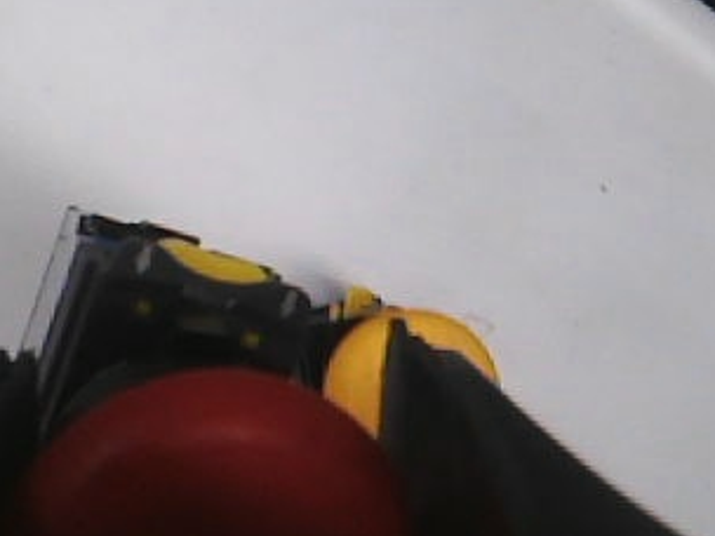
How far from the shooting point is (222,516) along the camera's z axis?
103 millimetres

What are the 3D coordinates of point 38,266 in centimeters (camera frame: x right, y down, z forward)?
(-8.2, 0.0, 29.3)

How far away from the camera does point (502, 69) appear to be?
32.8 cm

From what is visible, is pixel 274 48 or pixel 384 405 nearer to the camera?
pixel 384 405

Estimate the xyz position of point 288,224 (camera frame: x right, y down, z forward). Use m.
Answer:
(-0.019, -0.012, 0.311)

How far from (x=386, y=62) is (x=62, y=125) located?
91 millimetres

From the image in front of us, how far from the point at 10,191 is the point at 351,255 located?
93mm

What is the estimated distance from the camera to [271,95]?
309 millimetres

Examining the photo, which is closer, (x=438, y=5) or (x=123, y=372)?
(x=123, y=372)

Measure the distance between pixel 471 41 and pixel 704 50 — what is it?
2.76 inches

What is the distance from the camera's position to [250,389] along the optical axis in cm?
10.8

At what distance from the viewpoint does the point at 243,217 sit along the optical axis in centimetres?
30.8

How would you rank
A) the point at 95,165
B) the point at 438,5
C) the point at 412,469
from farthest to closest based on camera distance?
the point at 438,5 > the point at 95,165 > the point at 412,469

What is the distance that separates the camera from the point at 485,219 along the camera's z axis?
1.075ft

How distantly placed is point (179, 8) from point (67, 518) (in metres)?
0.22

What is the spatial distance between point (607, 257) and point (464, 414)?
0.786ft

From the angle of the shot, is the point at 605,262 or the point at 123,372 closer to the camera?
the point at 123,372

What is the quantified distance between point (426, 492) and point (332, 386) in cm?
13.1

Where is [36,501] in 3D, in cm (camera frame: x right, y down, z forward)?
(-2.9, 2.1, 10.3)

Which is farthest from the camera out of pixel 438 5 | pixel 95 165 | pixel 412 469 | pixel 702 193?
pixel 702 193

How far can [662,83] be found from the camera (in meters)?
0.34

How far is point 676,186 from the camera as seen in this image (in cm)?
34.4

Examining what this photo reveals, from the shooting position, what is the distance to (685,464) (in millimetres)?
346
